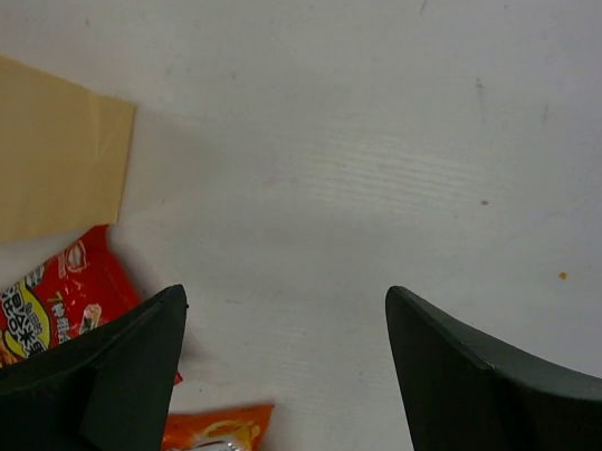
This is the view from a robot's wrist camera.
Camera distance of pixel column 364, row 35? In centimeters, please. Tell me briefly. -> Seen from the camera, pixel column 364, row 35 lies at a depth of 27.4 cm.
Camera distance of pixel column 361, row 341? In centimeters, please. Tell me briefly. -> Seen from the camera, pixel column 361, row 341 lies at a depth of 28.1 cm.
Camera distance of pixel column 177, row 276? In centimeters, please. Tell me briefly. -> Seen from the camera, pixel column 177, row 276 lies at a depth of 29.0 cm.
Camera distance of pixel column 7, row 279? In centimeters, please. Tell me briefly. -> Seen from the camera, pixel column 7, row 279 lies at a depth of 30.1 cm.
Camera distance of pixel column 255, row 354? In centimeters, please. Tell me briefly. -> Seen from the camera, pixel column 255, row 354 lies at a depth of 28.7 cm.
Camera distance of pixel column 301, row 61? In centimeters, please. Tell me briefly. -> Seen from the camera, pixel column 301, row 61 lies at a depth of 27.8 cm.
